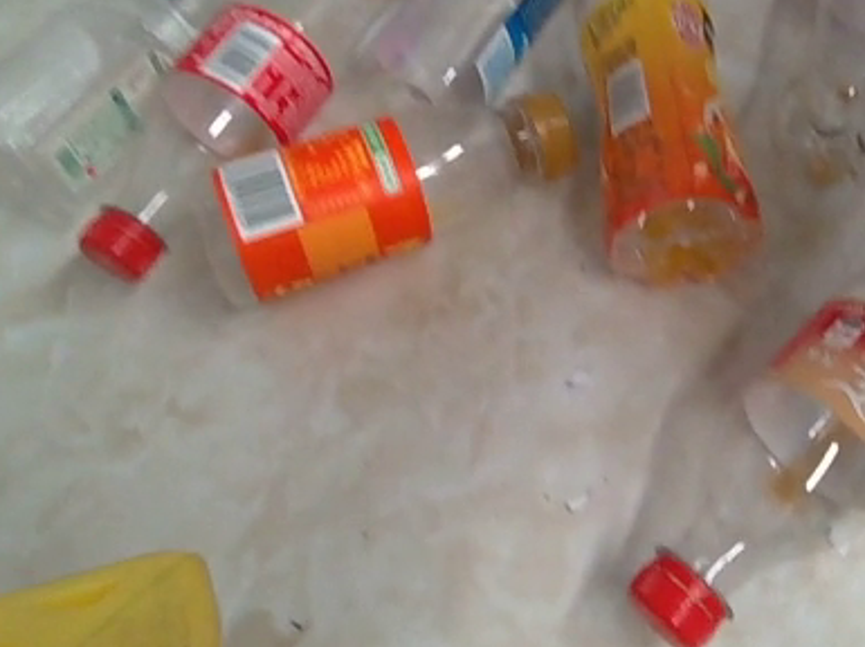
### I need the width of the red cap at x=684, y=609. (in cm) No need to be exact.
3 cm.

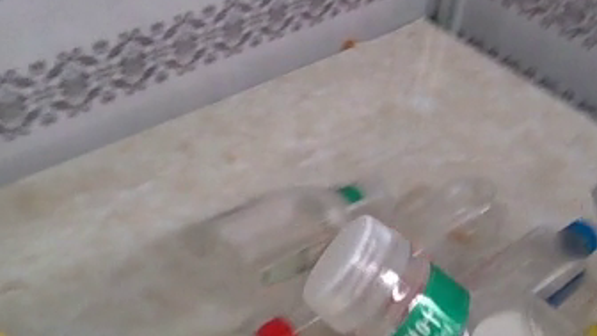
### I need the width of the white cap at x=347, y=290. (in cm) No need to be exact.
3 cm.

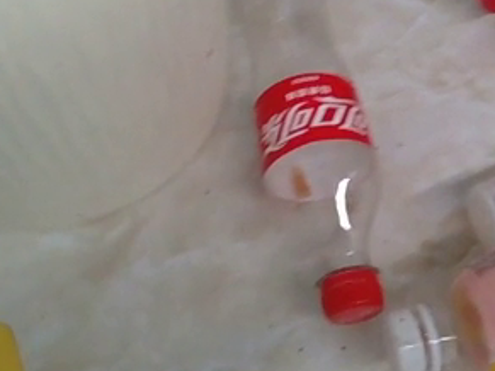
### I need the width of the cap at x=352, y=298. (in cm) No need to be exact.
3 cm.

